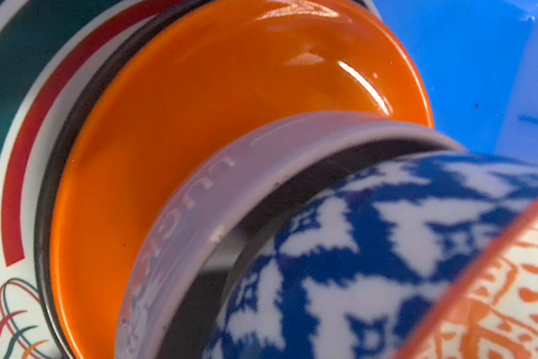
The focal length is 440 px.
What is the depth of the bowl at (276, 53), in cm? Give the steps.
Real span: about 12.9 cm
Opposite edges: (40, 284), (365, 8)
Apparent span = sqrt((365 - 40)^2 + (284 - 8)^2) = 426 px
Distance = focal length * real span / apparent span = 440 * 12.9 / 426 = 13.3 cm
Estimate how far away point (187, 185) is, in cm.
10.5
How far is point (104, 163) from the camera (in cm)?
12.2
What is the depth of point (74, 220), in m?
0.121
